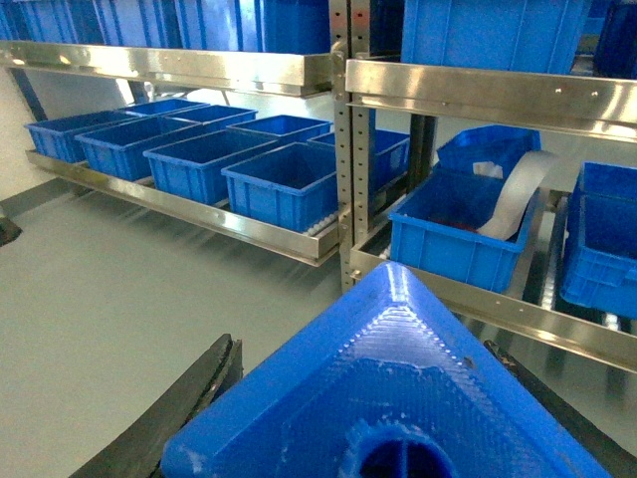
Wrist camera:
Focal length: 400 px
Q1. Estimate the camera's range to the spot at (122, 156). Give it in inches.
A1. 70.5

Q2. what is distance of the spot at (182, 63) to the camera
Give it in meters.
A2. 1.202

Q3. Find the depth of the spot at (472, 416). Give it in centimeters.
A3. 6.2

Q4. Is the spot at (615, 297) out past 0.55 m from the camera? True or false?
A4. true

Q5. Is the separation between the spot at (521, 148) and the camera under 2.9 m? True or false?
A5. true

